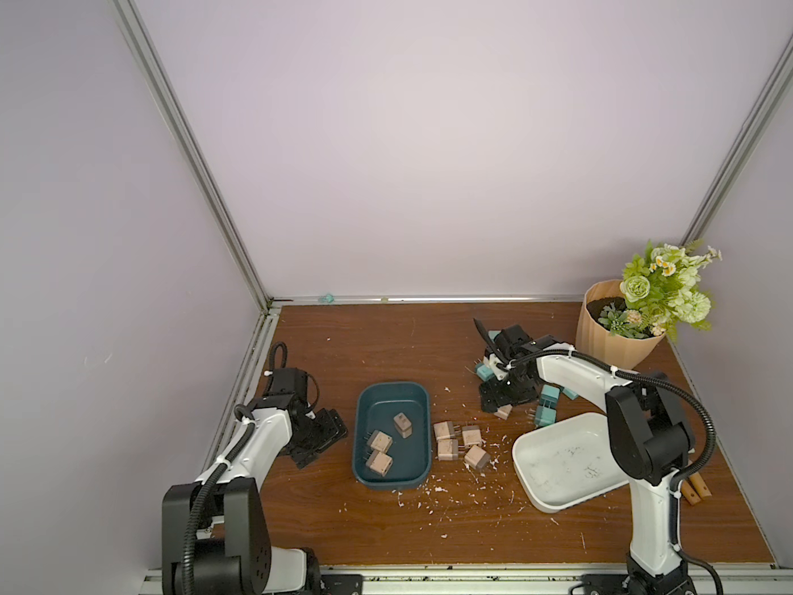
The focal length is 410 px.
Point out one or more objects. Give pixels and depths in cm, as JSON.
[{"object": "pink plug held", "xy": [379, 440], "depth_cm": 91.6}, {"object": "green artificial flower plant", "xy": [659, 288], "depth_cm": 87.1}, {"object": "dark teal storage tray", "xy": [378, 404], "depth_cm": 99.5}]
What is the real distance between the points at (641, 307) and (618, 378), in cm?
35.7
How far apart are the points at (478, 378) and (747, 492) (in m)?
0.65
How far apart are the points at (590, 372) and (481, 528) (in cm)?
41.0
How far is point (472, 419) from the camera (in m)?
0.98
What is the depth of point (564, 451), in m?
0.93
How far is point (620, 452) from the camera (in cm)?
56.8
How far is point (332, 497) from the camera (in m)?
0.88
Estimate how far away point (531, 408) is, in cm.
99.3
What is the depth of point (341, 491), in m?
0.88
